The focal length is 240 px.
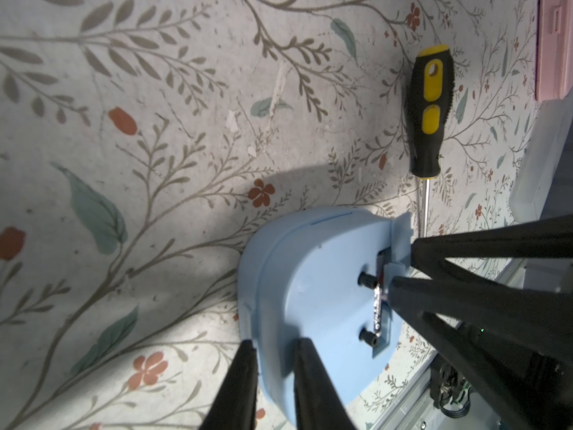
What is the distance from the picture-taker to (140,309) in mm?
92

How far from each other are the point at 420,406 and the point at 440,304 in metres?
0.286

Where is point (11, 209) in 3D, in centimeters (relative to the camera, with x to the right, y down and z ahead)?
(-8.1, -0.2, 6.6)

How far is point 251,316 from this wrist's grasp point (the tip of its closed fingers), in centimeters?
1.5

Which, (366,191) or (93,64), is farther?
(366,191)

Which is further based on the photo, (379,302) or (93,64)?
(379,302)

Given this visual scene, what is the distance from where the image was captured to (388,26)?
15.5 centimetres

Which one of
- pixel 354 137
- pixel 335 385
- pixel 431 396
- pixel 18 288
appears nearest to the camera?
pixel 18 288

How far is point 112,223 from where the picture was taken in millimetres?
82

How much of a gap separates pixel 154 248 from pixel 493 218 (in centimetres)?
41.5

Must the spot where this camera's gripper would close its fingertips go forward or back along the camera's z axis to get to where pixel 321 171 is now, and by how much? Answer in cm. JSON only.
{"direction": "forward", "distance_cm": 4.4}

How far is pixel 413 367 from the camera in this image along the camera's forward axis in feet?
0.873

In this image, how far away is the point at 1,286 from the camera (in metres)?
0.067

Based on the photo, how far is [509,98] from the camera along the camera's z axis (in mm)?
305

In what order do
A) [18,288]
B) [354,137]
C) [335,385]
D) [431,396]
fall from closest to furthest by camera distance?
[18,288] < [335,385] < [354,137] < [431,396]

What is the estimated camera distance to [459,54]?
0.216 metres

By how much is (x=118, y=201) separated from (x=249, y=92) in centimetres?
6.8

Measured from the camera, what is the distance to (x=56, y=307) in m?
0.075

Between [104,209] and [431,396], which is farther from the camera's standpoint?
[431,396]

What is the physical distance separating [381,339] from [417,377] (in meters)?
0.211

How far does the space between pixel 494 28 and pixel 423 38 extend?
0.443 feet

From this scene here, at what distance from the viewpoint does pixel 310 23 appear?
119 mm

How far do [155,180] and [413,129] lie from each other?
0.577ft

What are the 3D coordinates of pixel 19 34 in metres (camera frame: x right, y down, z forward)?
(-0.074, -0.047, 0.062)

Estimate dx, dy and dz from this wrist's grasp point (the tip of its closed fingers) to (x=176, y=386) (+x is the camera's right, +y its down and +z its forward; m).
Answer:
(-0.044, 0.022, 0.010)

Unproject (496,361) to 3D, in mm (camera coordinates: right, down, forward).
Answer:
(77, 51, 94)

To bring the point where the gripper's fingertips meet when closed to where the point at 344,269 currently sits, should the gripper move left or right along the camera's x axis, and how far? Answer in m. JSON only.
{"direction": "right", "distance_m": 0.029}
